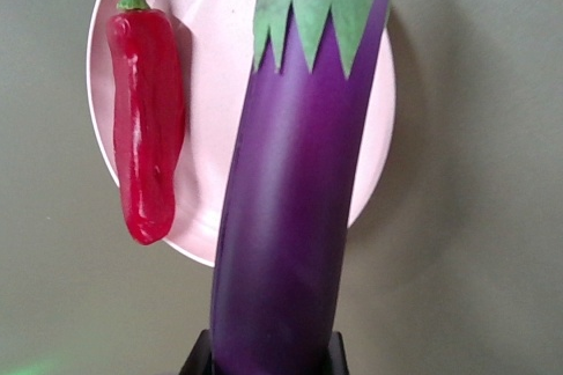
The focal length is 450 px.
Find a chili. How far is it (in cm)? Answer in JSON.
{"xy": [147, 118], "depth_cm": 24.9}
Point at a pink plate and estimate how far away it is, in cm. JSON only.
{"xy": [201, 26], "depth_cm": 25.9}
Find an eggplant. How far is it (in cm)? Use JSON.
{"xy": [283, 269], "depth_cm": 12.1}
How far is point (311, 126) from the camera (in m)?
0.113
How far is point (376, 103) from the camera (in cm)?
21.4
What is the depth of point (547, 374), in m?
0.224
